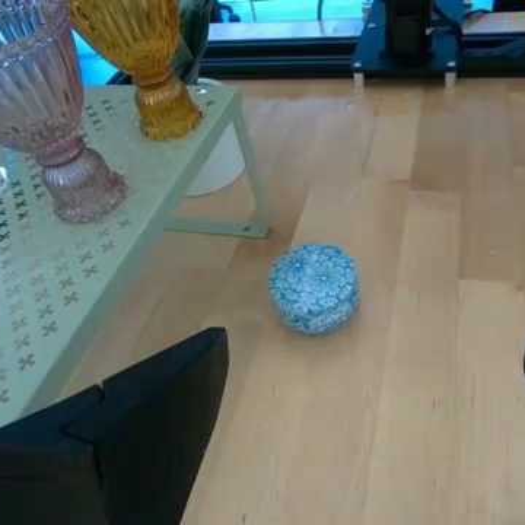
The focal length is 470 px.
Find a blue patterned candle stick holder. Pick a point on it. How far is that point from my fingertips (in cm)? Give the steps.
Where the fingertips would meet: at (374, 349), depth: about 11.0 cm
Blue patterned candle stick holder: at (312, 276), depth: about 32.4 cm
Forward = object depth - fingertip depth = 32.4 - 11.0 = 21.4 cm
Right of the fingertips: about -2.3 cm
Down from the fingertips: about -1.3 cm
Total distance = sqrt(forward^2 + right^2 + down^2) = sqrt(21.4^2 + (-2.3)^2 + (-1.3)^2) = 21.6 cm
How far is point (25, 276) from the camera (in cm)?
22.0
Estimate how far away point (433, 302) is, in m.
0.349
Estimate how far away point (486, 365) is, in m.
0.311
